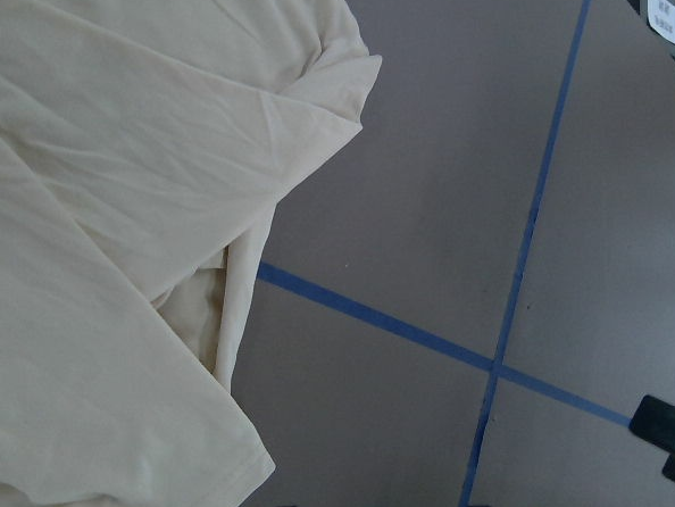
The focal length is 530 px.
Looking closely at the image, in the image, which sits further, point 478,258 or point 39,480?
point 478,258

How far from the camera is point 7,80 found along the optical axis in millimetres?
244

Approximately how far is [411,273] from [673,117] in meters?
0.45

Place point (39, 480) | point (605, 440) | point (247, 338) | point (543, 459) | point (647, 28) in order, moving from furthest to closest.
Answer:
point (647, 28), point (605, 440), point (543, 459), point (247, 338), point (39, 480)

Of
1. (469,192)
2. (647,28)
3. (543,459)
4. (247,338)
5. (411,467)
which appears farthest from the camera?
(647,28)

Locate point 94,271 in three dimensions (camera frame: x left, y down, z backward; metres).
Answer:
(0.115, 0.008, -0.252)

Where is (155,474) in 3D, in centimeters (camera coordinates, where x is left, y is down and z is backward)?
(9.1, 11.1, -26.7)

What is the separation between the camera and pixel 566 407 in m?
0.48

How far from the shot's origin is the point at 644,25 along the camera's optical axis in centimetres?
58.4

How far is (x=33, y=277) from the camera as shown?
0.787 feet

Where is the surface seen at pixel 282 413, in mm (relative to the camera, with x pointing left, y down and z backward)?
(33, 96, -320)

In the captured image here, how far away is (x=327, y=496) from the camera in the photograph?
33.7cm

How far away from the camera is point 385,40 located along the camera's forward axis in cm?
37.1

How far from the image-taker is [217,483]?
29.0 centimetres

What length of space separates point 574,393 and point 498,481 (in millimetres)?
122

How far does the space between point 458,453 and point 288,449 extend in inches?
5.92

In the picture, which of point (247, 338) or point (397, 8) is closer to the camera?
point (247, 338)

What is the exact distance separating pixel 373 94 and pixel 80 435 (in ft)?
0.88

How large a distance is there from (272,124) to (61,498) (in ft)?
0.73

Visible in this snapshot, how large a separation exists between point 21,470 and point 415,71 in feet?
1.11

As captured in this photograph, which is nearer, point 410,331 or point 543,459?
point 410,331

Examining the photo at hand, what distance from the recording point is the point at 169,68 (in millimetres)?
286

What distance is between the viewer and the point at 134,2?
27.7 cm
